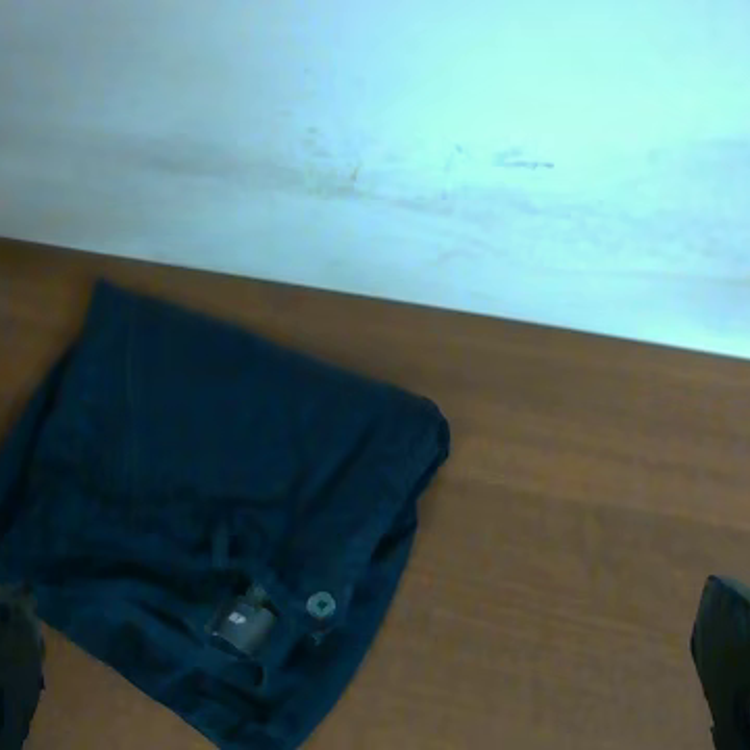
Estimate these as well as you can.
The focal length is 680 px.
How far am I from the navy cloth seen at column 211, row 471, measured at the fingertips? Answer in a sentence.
The Euclidean distance from the gripper fingertips to the navy cloth seen at column 211, row 471 is 15.4 inches.

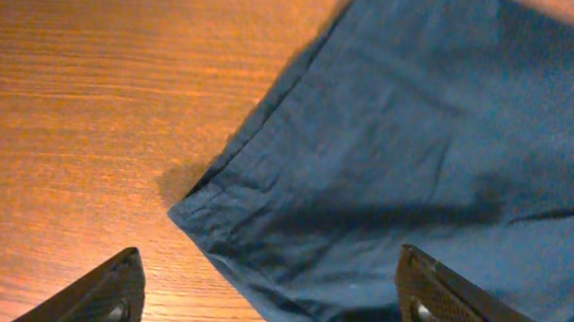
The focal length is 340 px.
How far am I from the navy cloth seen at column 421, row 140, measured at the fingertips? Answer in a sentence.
The Euclidean distance from the gripper fingertips to the navy cloth seen at column 421, row 140 is 7.8 inches.

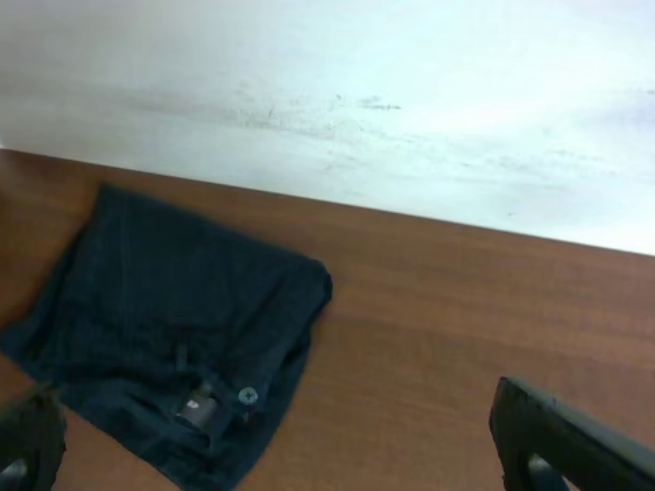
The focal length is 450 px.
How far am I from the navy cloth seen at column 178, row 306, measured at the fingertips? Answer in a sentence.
The Euclidean distance from the gripper fingertips to the navy cloth seen at column 178, row 306 is 15.4 inches.

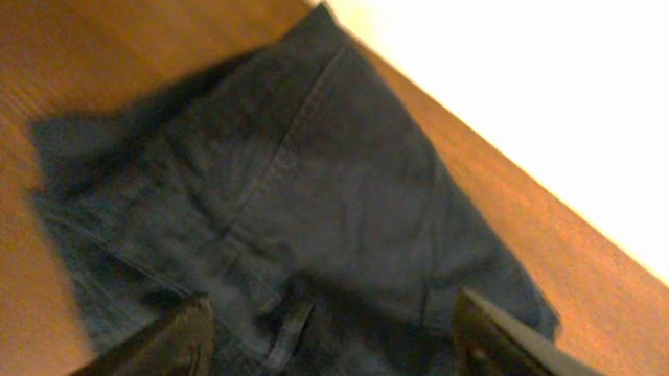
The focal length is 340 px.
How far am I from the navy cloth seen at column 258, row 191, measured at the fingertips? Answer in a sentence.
The Euclidean distance from the gripper fingertips to the navy cloth seen at column 258, row 191 is 6.8 inches.

